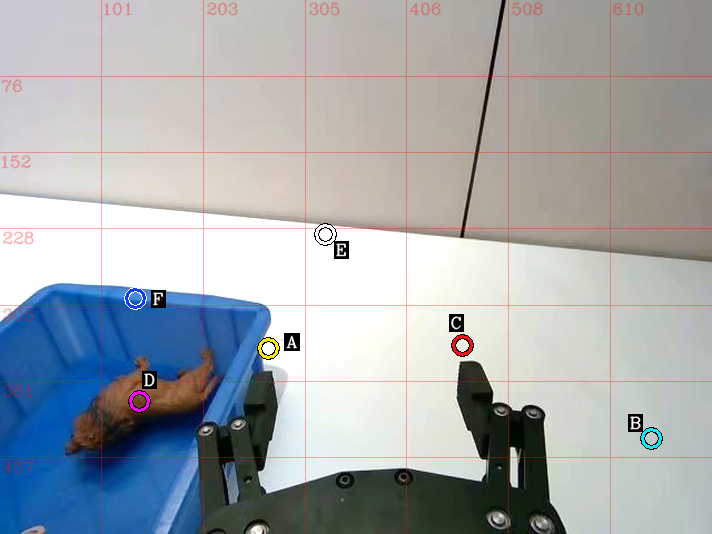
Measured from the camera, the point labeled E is 21 in away.
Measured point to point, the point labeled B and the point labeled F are 15 in apart.
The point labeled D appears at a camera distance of 12 in.
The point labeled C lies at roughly 15 in from the camera.
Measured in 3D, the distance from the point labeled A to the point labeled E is 8 in.
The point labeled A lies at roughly 15 in from the camera.
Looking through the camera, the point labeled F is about 13 in away.
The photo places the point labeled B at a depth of 12 in.
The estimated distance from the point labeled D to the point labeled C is 10 in.
